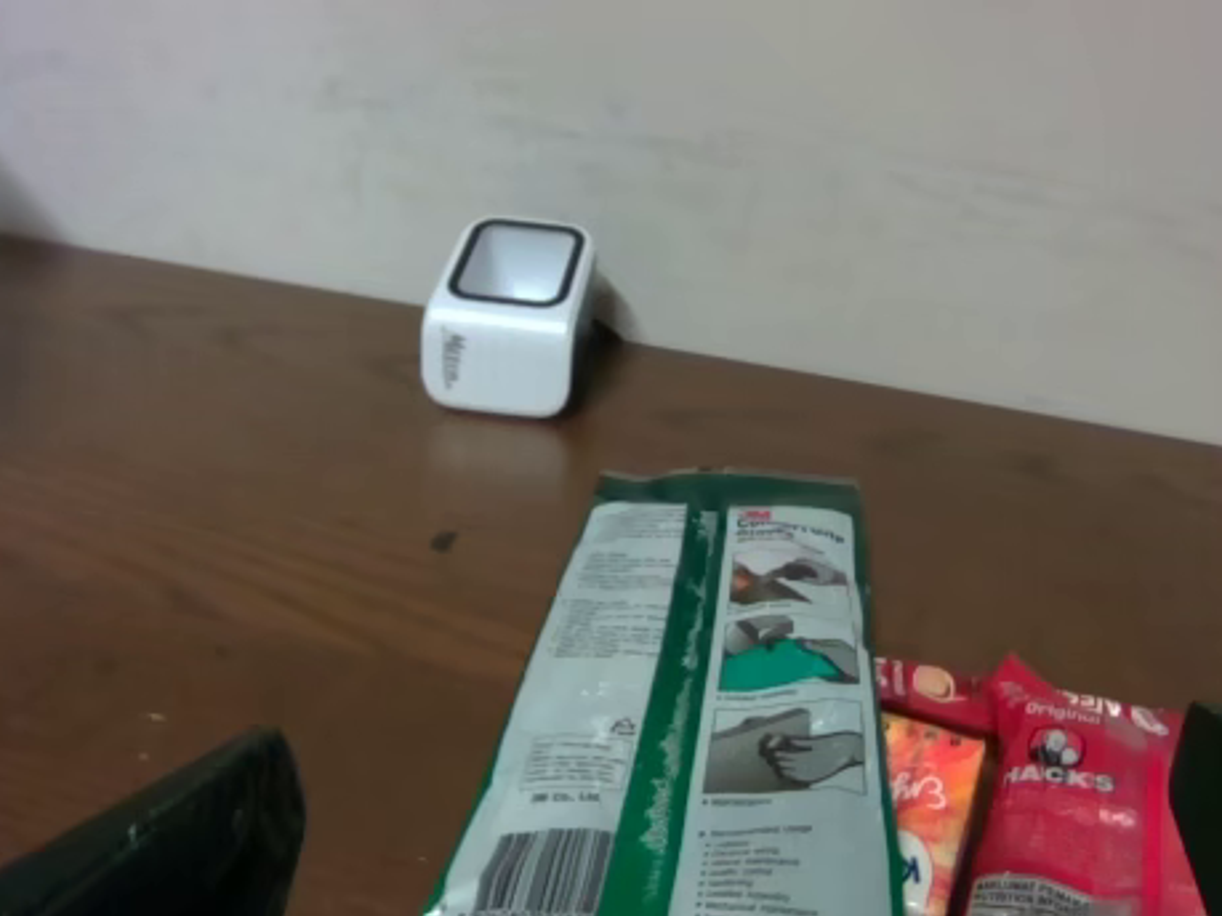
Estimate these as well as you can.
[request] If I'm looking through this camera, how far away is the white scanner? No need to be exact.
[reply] around 20 in
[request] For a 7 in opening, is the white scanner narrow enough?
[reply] yes
